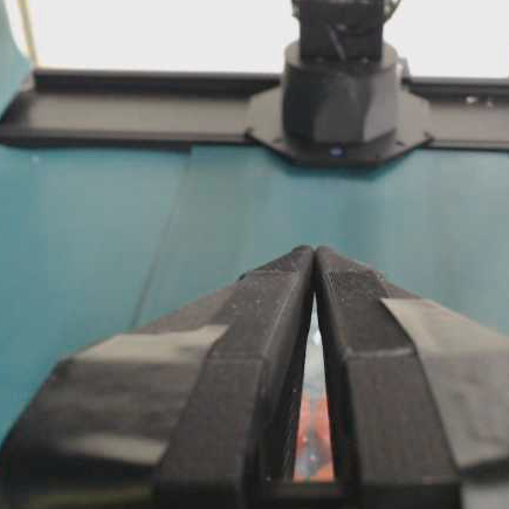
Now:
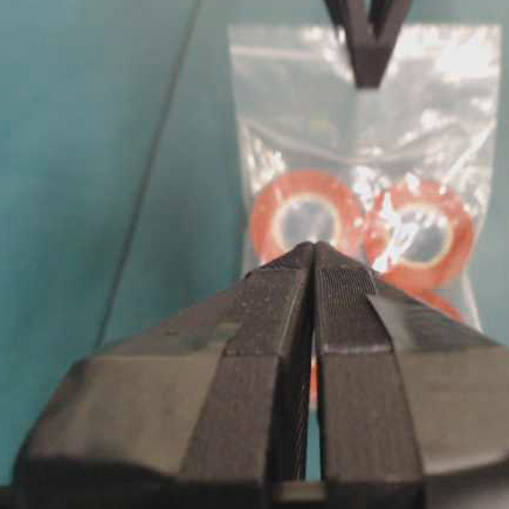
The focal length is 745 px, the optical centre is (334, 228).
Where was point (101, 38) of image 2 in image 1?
[76, 272]
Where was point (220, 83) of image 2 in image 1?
[180, 301]
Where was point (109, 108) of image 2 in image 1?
[82, 326]
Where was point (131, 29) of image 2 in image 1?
[103, 264]
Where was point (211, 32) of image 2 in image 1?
[172, 262]
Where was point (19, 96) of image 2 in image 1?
[1, 322]
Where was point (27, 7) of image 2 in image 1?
[11, 252]
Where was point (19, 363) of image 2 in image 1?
out of view
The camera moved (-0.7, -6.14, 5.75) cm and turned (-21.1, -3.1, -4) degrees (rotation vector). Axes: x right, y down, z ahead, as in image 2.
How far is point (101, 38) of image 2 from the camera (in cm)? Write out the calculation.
Match in image 1: (76, 272)
Lens distortion: small
With the camera's turn undone = (76, 272) rotated by (21.1, 3.1, 4) degrees = (116, -26)
Parallax in y = -26 - 38 = -64 px
Pixels from centre = -26 - 228 = -254 px
Depth = (focal length · move down - pixels from centre · move ahead) / parallax = (745 · (-6.14) - (-254) · 5.75) / (-64) = (-4574.3 - (-1460.5)) / (-64) = -3113.8 / (-64) = 48.7 cm
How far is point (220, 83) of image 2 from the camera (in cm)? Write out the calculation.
Match in image 1: (180, 301)
Lens distortion: small
With the camera's turn undone = (180, 301) rotated by (21.1, 3.1, 4) degrees = (222, 12)
Parallax in y = 12 - 83 = -71 px
Pixels from centre = 12 - 228 = -216 px
Depth = (focal length · move down - pixels from centre · move ahead) / parallax = (745 · (-6.14) - (-216) · 5.75) / (-71) = (-4574.3 - (-1242)) / (-71) = -3332.3 / (-71) = 46.9 cm
